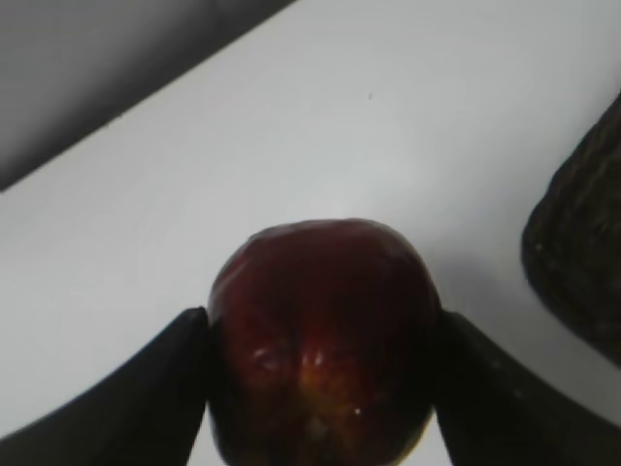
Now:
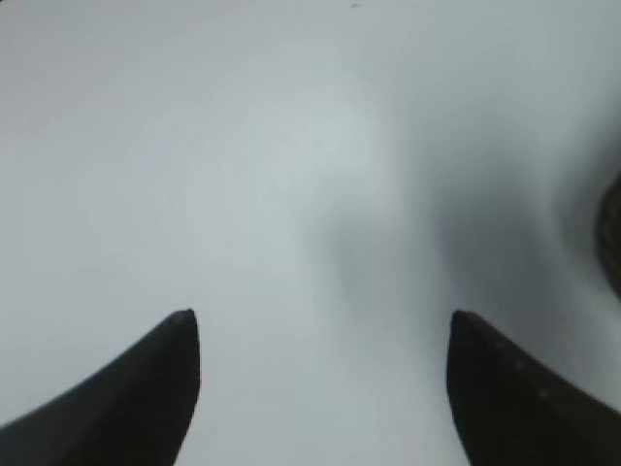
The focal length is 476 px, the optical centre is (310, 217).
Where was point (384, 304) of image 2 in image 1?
hidden
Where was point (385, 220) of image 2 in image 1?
[468, 264]
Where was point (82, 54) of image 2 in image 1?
[208, 133]
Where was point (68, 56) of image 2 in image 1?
[196, 135]
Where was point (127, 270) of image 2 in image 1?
hidden
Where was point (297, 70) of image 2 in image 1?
[385, 139]
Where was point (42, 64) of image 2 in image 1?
[175, 141]
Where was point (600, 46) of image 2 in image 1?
out of view
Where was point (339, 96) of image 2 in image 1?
[422, 159]
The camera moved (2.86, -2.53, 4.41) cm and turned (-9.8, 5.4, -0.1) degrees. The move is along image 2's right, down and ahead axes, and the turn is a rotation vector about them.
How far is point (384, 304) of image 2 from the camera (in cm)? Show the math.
Match in image 1: hidden, so can't triangulate
Estimated depth ≈ 27.6 cm
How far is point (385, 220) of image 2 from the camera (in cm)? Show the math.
Match in image 1: (468, 264)
Lens distortion: small
With the camera's turn undone = (468, 264) rotated by (9.8, -5.4, 0.1) degrees = (419, 182)
Parallax in y = 182 - 220 = -38 px
Pixels from centre = 182 - 217 = -35 px
Depth = (focal length · move down - pixels from centre · move ahead) / parallax = (476 · (-2.53) - (-35) · 4.41) / (-38) = (-1204.28 - (-154.35)) / (-38) = -1049.93 / (-38) = 27.6 cm
